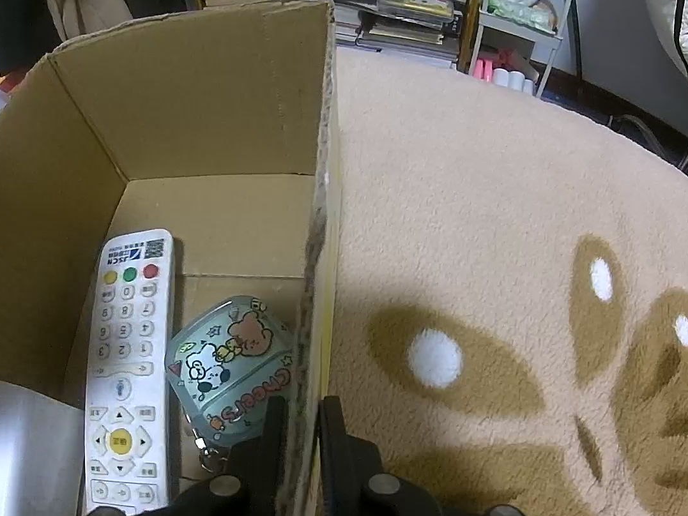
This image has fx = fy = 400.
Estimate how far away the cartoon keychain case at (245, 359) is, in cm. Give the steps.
Real size ≈ 5.5 cm
Endpoints: (185, 414), (284, 325)
Size in pixels = √((284 − 185)² + (414 − 325)²) = 133 px
Depth = focal length × real size / size in pixels = 400 × 5.5 / 133 = 16.5 cm
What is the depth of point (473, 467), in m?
0.155
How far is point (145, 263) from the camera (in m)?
0.183
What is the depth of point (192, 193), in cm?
22.4
